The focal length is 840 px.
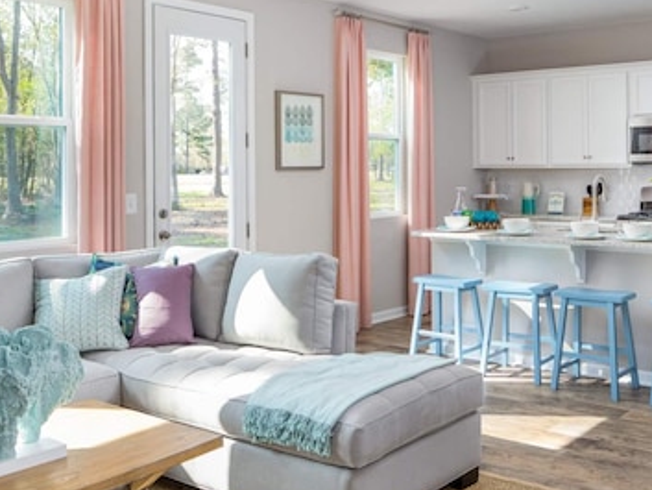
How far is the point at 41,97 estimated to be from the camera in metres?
5.16

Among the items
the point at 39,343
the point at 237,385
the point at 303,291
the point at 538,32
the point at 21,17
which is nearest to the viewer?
the point at 39,343

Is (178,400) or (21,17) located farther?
(21,17)

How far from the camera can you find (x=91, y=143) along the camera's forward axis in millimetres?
5191

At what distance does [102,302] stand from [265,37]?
9.74 feet

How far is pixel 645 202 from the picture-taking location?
7.47 meters

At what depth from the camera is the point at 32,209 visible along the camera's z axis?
16.9ft

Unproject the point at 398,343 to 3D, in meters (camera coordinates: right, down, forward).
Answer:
(0.56, 0.76, 6.43)

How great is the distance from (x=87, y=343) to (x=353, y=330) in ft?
4.01

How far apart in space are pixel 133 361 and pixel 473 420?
1.51 metres

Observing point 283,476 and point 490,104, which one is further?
point 490,104

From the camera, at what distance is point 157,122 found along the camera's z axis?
5667mm

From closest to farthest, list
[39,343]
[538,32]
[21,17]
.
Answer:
[39,343], [21,17], [538,32]

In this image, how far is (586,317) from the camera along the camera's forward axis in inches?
207

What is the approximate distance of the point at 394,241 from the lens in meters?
7.58

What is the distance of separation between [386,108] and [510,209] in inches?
73.7

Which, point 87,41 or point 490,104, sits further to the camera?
point 490,104

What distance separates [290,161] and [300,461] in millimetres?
3866

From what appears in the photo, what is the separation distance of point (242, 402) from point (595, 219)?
5252 millimetres

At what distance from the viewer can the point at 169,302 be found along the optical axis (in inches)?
163

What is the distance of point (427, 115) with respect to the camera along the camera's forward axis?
25.2ft

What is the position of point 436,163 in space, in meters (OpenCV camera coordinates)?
(1.06, -0.77, 7.98)

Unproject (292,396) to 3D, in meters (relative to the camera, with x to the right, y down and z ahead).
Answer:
(-0.12, 0.54, 3.00)
